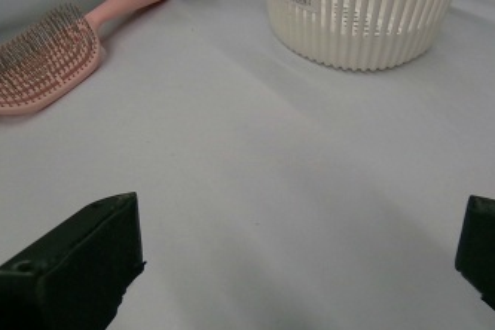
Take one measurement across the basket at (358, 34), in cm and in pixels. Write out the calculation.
True size ≈ 12.4 cm
Edge pixels: (277, 34), (436, 34)
Size in the image = 436 − 277 = 159 px
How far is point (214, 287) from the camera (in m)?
0.161
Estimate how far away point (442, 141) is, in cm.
20.4
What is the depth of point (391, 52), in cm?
23.5
